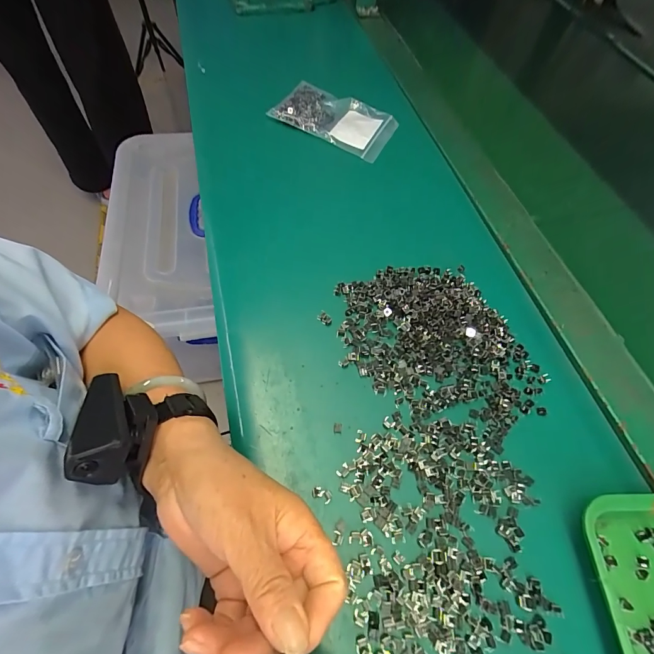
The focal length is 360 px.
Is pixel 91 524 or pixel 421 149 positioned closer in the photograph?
pixel 91 524

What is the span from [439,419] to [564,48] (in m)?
1.006

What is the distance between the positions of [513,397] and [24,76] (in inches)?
60.24

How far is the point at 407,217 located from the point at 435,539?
518 mm

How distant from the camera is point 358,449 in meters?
0.269

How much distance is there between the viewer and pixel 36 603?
175 millimetres

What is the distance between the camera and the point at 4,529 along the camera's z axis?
0.167 m

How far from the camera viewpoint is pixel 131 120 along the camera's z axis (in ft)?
3.896

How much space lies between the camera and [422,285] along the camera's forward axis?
340mm

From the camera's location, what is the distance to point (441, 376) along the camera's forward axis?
30.4 centimetres

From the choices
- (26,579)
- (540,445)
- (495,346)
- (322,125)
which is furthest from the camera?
(322,125)

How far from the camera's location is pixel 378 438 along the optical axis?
27.3cm

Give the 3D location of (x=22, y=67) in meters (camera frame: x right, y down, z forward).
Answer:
(-0.895, -0.764, 1.056)

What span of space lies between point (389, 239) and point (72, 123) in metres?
1.175

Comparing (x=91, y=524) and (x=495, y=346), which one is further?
(x=495, y=346)

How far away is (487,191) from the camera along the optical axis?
18.42 inches

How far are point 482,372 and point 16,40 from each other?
1.488m

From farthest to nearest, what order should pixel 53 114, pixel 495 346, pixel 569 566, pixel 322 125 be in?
pixel 53 114 > pixel 322 125 > pixel 495 346 > pixel 569 566

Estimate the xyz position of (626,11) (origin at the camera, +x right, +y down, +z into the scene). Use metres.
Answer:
(0.632, -0.666, 0.755)

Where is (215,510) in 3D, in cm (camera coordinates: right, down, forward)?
(-5.8, 9.6, 18.8)

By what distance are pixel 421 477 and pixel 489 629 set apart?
0.092 m

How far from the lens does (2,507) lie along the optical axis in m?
0.168

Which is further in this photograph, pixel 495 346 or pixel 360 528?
pixel 495 346
